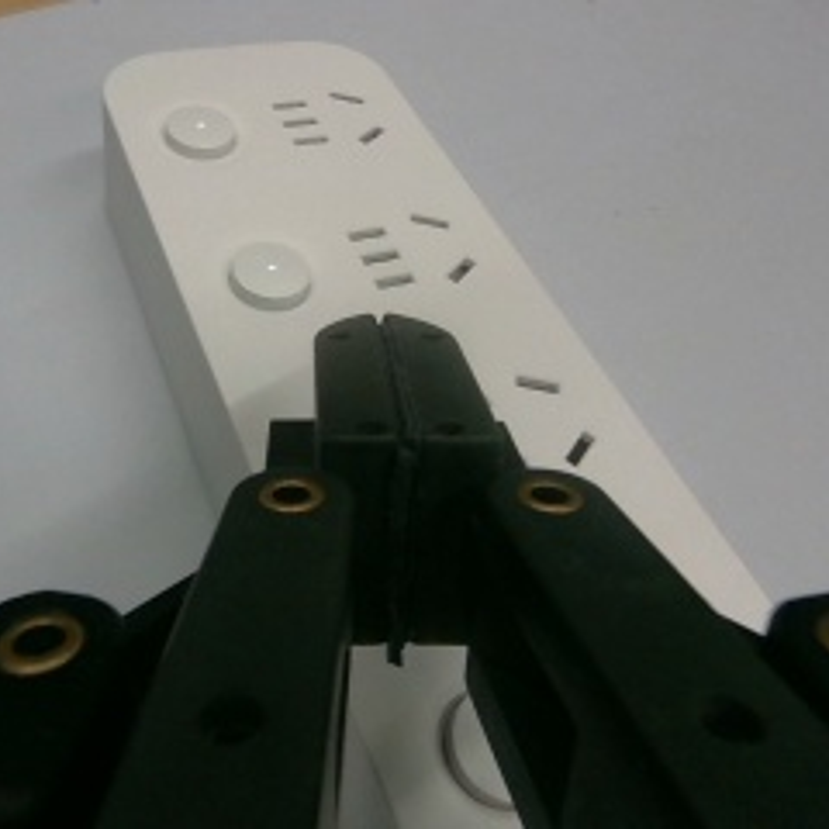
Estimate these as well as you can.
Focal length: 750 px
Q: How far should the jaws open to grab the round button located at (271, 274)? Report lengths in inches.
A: 0.6 inches
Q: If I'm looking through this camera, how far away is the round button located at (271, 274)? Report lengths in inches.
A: 5.4 inches
